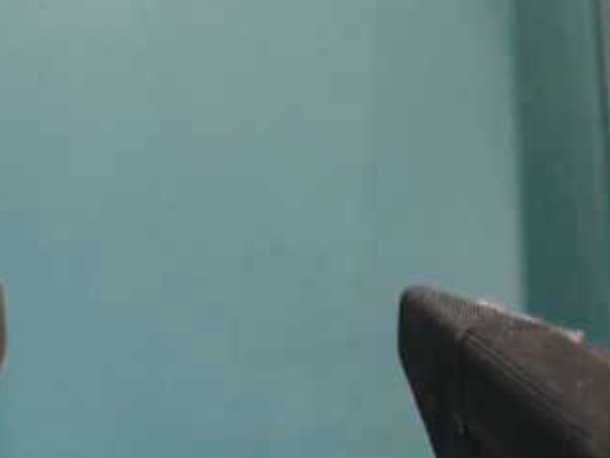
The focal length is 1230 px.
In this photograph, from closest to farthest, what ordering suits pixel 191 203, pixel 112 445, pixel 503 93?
pixel 112 445
pixel 191 203
pixel 503 93

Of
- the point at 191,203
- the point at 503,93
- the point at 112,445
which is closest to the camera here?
the point at 112,445

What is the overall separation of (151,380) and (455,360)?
129 millimetres

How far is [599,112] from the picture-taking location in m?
0.300

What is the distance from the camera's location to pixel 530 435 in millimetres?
117

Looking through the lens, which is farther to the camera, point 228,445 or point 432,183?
point 432,183

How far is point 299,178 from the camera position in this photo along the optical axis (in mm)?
281

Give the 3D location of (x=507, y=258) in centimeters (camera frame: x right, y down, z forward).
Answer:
(4.5, 0.7, 28.2)

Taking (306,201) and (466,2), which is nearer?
(306,201)

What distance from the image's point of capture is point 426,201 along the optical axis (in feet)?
0.932

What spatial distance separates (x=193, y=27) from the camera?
0.290 meters

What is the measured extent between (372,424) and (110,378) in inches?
2.23

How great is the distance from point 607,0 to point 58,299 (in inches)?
5.92

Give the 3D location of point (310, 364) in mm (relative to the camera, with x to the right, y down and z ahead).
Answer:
(1, 29, 265)

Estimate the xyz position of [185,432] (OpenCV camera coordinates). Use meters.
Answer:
(-0.025, 0.043, 0.256)

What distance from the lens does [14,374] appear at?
25.4 centimetres

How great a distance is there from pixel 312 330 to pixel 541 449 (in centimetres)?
15.5

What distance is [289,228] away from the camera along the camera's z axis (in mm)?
276

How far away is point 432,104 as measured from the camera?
29.3 centimetres

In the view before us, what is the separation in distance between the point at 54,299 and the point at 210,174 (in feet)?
0.150

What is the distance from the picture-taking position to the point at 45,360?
256 mm

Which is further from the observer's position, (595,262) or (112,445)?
(595,262)

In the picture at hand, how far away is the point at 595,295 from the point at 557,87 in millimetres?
52
